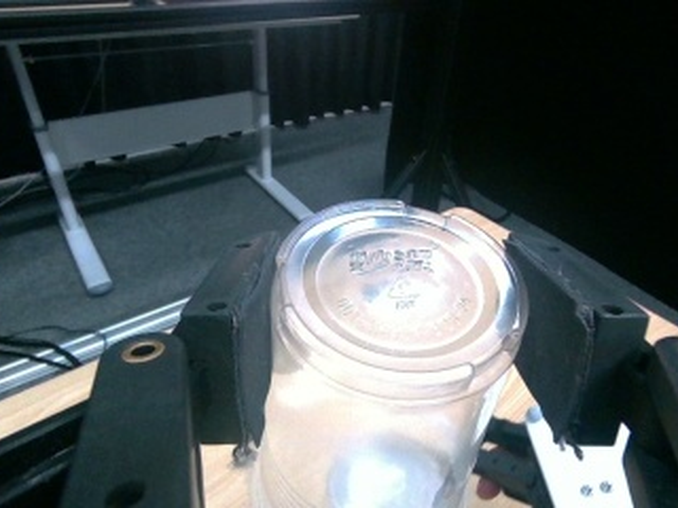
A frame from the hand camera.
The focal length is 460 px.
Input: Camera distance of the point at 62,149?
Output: roughly 1.46 m
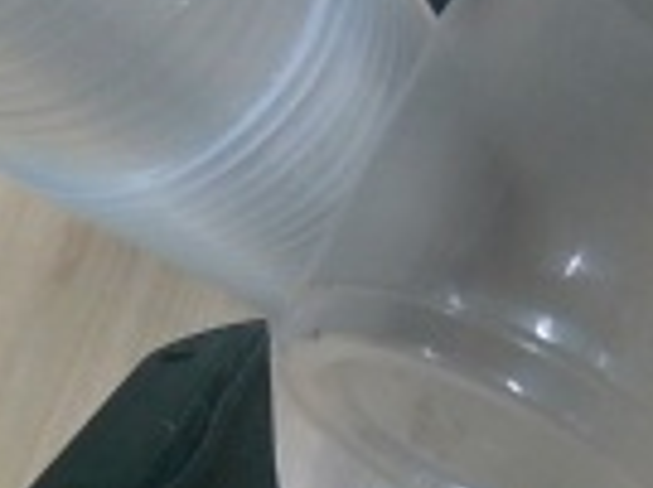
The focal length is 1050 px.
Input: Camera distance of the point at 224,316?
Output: roughly 0.25 m
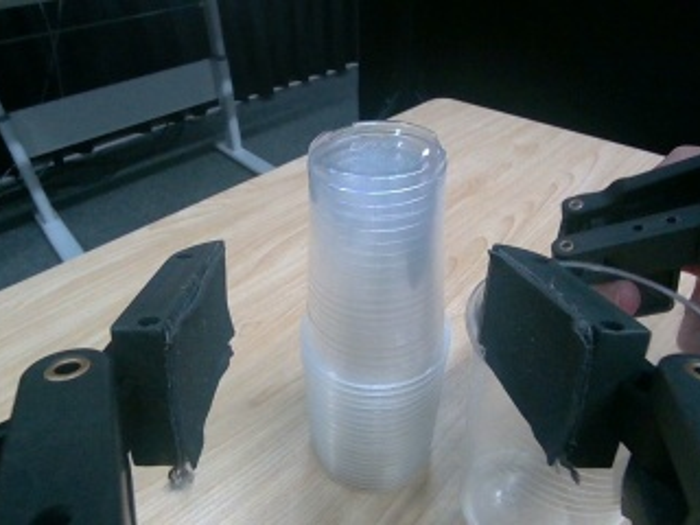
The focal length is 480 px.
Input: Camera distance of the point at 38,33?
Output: roughly 1.51 m
